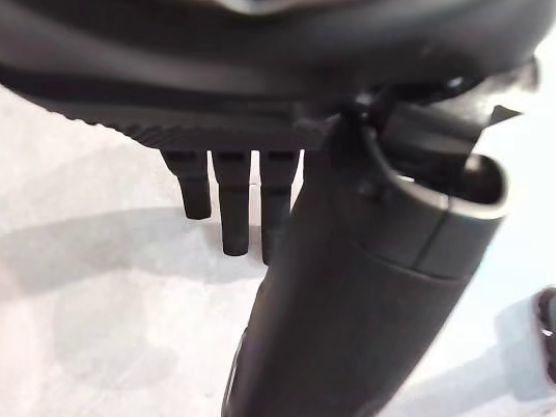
(1) What is the range offset of point (145, 374) behind point (296, 386), in centimetres? Answer in JSON.
Solution: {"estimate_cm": 14.2}
(2) How far is point (145, 374) located from point (148, 239), in centimetres? Answer in JSON.
Solution: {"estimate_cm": 9.4}
(3) How far into the scene is point (148, 239), counting from the camera, in centimetres? Answer in JSON.
Solution: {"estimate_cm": 21.2}
(4) Tell me the distance from the viewpoint to point (174, 394). [centimetres] Answer in JSON.
Solution: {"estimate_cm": 20.6}
(5) How far is point (164, 393) from point (8, 331), in centimetres? Answer in JSON.
Solution: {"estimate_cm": 12.1}
(6) Is distance camera to point (8, 331) smaller than 40cm? Answer in JSON.
Solution: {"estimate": true}
(7) Where along the depth axis is point (133, 252), counting from the camera, in centimetres? Answer in JSON.
Solution: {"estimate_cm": 21.2}
